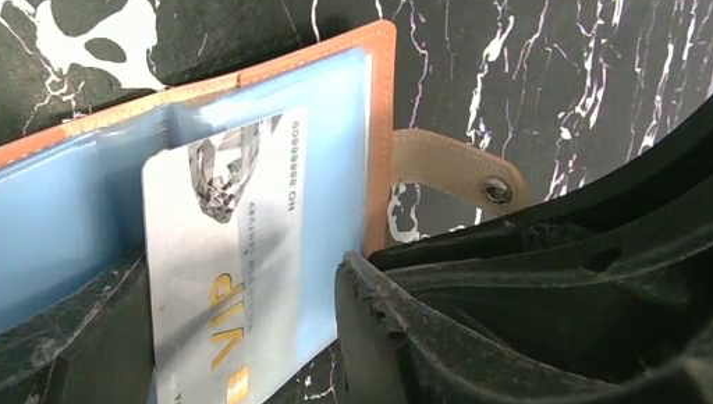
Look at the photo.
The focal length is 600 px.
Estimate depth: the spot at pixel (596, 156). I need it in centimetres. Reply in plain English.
Relative to the camera, the spot at pixel (596, 156) sits at a depth of 37.7cm.
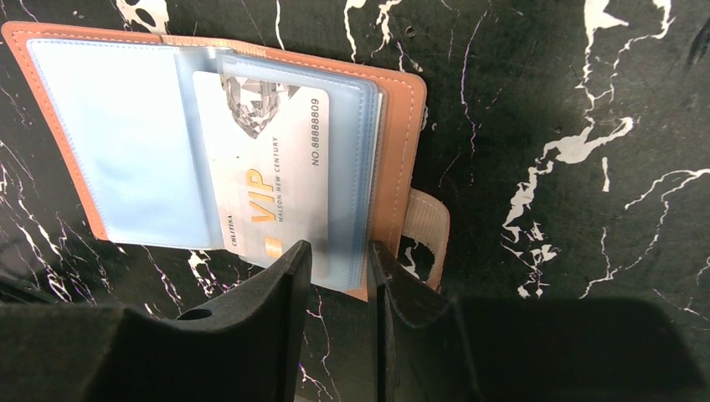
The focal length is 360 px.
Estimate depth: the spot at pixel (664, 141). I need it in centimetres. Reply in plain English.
Relative to the camera, the spot at pixel (664, 141) sits at a depth of 9.7cm.
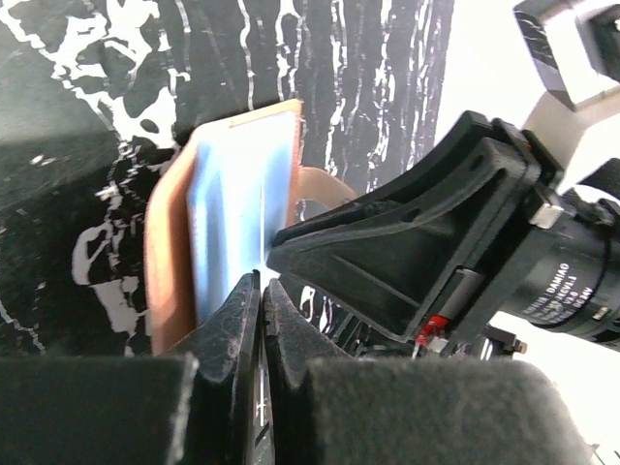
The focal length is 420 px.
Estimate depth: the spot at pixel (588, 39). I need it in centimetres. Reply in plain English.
Relative to the camera, the spot at pixel (588, 39) sits at a depth of 15.2cm.
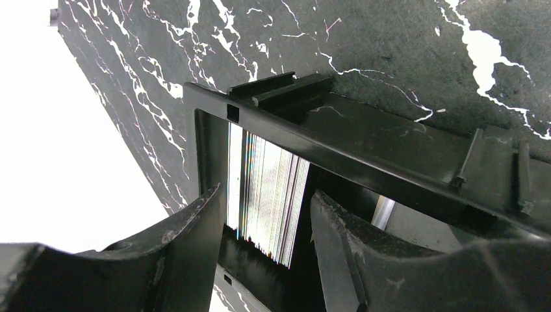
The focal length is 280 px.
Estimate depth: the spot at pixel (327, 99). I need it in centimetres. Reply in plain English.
Relative to the camera, the spot at pixel (327, 99) sits at a depth of 15.4cm.
